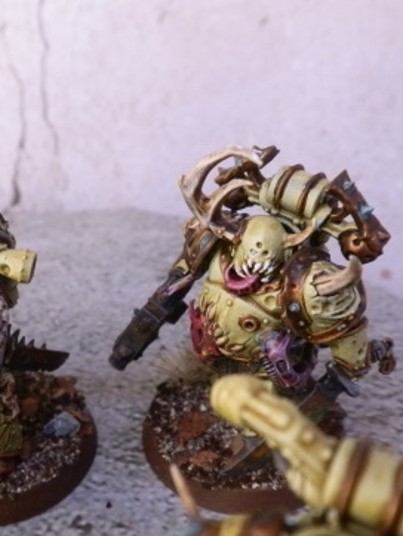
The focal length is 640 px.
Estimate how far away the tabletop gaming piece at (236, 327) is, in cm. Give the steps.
Edges: (252, 147), (252, 512)
True size ≈ 4.1 cm
Size in pixels = 512 - 147 = 365 px
Depth = focal length · true size / size in pixels = 640 · 4.1 / 365 = 7.2 cm
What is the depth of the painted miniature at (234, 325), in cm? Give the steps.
Edges: (246, 147), (246, 513)
True size ≈ 4.1 cm
Size in pixels = 513 - 147 = 366 px
Depth = focal length · true size / size in pixels = 640 · 4.1 / 366 = 7.2 cm
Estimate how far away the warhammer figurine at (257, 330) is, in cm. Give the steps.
Edges: (252, 147), (252, 512)
True size ≈ 4.1 cm
Size in pixels = 512 - 147 = 365 px
Depth = focal length · true size / size in pixels = 640 · 4.1 / 365 = 7.2 cm
